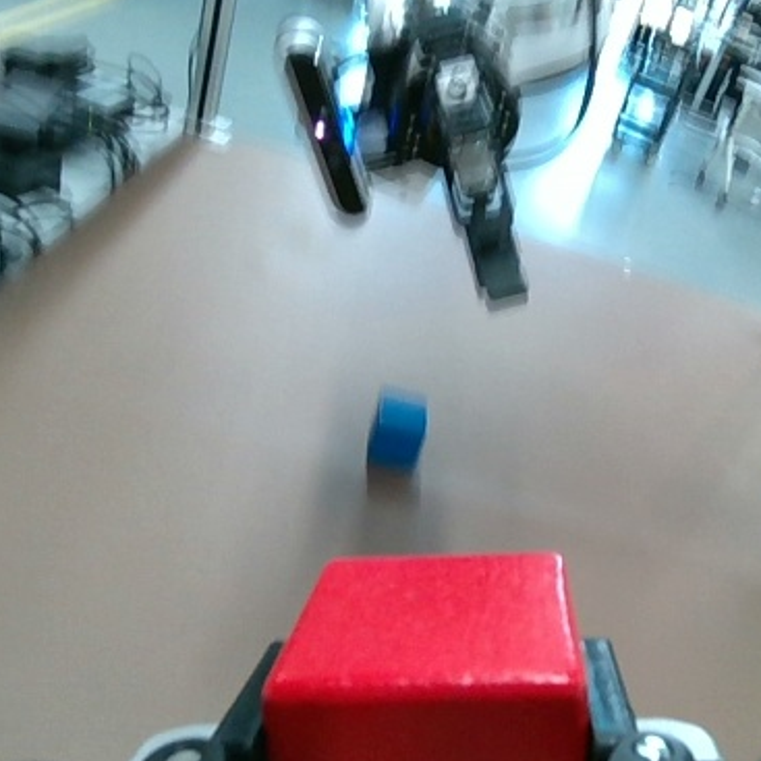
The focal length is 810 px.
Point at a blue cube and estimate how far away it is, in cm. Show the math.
Position in the image: (397, 432)
Opposite edges: (390, 471), (406, 391)
Apparent span = √((406 - 390)² + (471 - 391)²) = 82 px
True span ≈ 8.4 cm
Distance = focal length × true span / apparent span = 810 × 8.4 / 82 = 83.0 cm
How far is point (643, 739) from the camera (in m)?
0.12
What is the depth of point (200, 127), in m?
1.35
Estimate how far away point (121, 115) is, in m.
1.20
